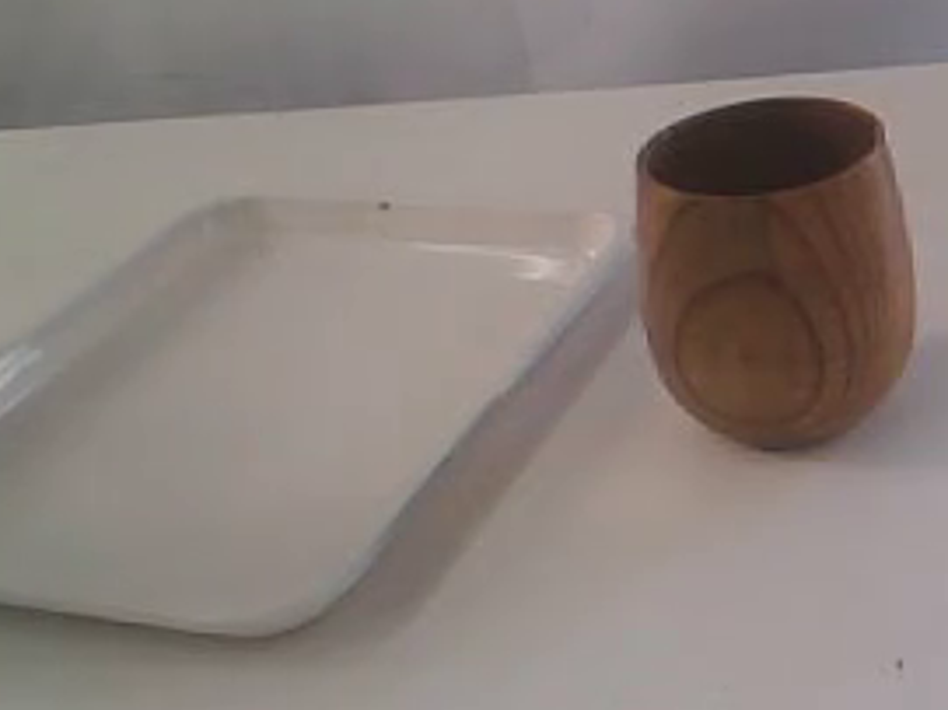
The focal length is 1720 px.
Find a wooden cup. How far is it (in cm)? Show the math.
Pixel: (774, 274)
Edges: (776, 99), (776, 449)
Size in pixels = 449 - 99 = 350 px
Actual size ≈ 9.9 cm
Depth = focal length · actual size / size in pixels = 1720 · 9.9 / 350 = 48.7 cm
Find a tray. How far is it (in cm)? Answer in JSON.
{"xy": [211, 424], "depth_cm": 53.8}
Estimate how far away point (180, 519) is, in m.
0.49
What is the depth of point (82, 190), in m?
0.73
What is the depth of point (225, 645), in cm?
44.1
